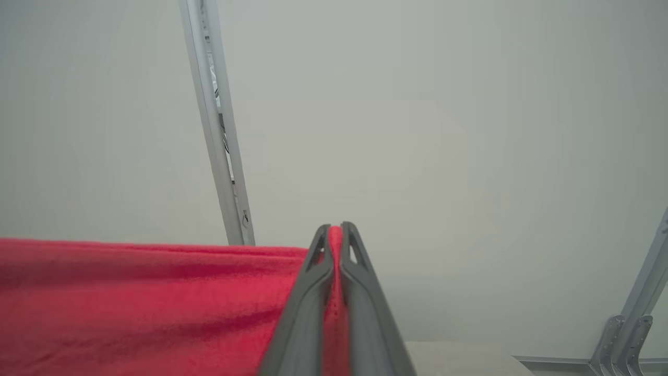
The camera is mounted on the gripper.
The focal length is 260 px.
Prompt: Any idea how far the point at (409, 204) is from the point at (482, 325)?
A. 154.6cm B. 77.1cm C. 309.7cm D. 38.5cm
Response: D

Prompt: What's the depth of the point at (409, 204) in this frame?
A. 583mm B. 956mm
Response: A

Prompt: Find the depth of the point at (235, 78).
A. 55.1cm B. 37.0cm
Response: A

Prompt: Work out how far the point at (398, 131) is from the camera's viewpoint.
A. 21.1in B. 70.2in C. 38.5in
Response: A

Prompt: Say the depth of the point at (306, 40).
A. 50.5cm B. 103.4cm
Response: A

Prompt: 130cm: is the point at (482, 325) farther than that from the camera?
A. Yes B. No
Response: B

